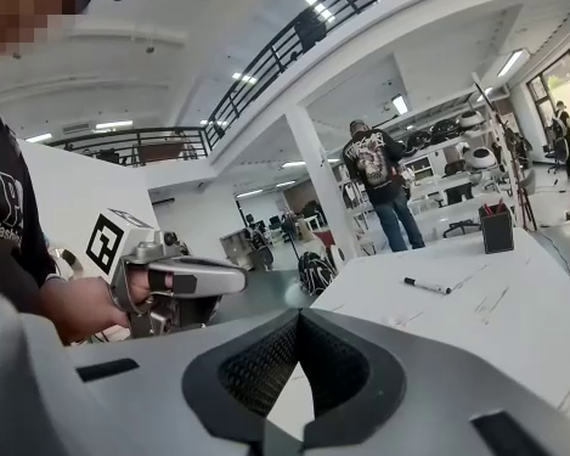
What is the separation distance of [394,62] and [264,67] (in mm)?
2185

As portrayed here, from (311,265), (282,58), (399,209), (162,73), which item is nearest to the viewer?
(399,209)

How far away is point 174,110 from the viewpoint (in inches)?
187.77

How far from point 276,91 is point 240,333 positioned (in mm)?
2870

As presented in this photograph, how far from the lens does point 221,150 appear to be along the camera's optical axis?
3.43m

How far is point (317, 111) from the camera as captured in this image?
9.940 ft

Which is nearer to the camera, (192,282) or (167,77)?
(192,282)

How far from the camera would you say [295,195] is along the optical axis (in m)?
5.83

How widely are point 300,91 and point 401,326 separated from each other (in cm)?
265.4

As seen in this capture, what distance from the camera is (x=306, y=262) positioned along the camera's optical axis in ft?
7.51

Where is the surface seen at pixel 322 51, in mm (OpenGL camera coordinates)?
(389, 2059, -1600)

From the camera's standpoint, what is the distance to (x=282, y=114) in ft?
7.79

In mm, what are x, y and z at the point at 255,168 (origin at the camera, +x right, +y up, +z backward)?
(-773, 1540, -4639)

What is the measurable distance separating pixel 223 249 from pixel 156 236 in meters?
5.06

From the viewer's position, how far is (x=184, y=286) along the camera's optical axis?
16.8 centimetres

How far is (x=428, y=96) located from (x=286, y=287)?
536.6cm

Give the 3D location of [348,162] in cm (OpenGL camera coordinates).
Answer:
(59.6, 62.9, -162.4)

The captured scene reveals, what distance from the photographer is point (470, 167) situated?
1323 millimetres

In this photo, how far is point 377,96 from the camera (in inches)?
111.24

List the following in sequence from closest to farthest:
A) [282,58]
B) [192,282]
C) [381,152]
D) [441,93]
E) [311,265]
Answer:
[192,282] < [381,152] < [311,265] < [282,58] < [441,93]

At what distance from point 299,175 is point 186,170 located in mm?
3153

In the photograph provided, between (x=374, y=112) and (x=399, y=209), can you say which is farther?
(x=374, y=112)

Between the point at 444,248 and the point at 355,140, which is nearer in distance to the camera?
the point at 444,248
